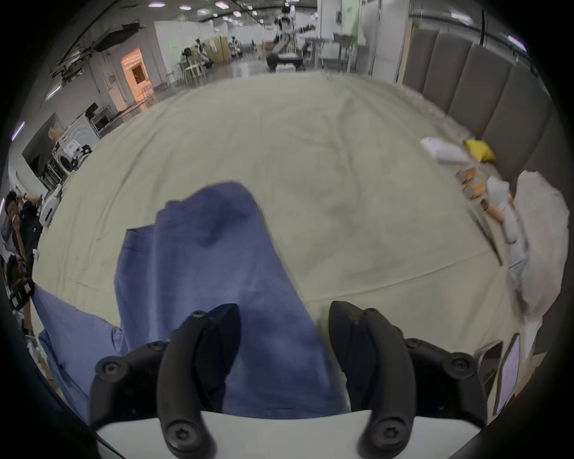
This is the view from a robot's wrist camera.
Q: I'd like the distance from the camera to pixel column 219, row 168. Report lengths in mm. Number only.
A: 204
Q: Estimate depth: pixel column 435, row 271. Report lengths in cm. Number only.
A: 13.2
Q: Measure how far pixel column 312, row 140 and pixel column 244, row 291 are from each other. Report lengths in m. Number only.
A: 0.223
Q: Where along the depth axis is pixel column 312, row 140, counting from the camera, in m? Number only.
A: 0.231
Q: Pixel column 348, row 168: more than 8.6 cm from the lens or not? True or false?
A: true
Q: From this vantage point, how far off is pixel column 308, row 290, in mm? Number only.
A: 130
